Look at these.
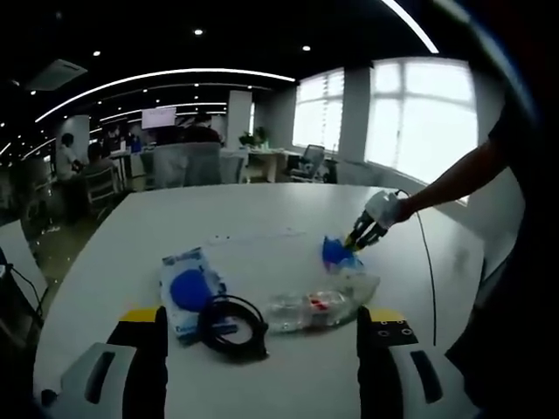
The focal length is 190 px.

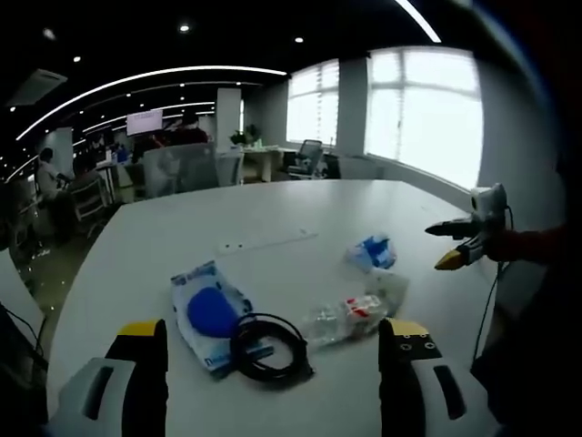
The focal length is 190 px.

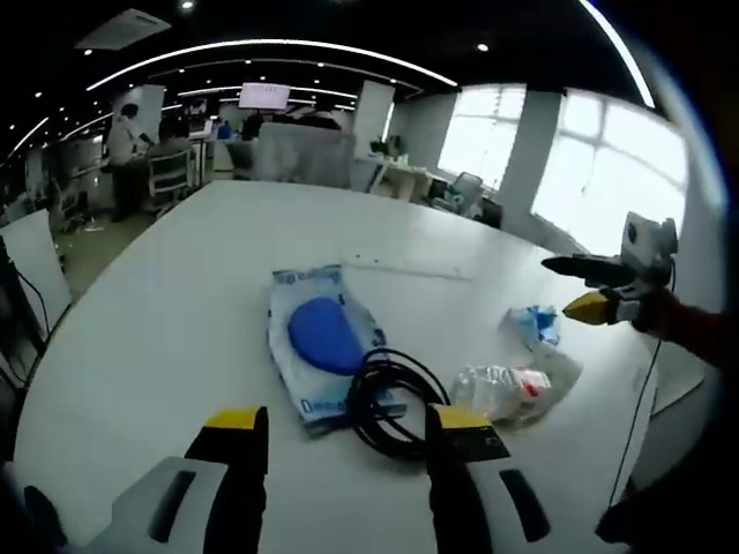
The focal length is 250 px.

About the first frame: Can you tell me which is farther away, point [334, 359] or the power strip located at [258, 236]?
The power strip located at [258, 236]
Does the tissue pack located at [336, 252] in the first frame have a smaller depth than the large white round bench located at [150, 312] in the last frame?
No
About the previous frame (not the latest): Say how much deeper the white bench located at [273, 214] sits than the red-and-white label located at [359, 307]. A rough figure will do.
383 millimeters
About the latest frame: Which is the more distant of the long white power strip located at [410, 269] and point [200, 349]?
The long white power strip located at [410, 269]
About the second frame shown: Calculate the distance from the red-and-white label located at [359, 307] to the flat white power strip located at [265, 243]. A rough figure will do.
295 millimeters
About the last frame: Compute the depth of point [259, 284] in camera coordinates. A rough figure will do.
324 millimeters
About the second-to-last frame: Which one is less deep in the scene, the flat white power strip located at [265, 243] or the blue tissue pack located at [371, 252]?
The blue tissue pack
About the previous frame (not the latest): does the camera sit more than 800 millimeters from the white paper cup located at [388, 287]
No
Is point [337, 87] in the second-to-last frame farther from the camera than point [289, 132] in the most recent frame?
Yes
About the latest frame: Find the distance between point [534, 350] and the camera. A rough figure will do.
301 millimeters
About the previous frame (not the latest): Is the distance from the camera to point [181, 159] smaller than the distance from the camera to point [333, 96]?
Yes
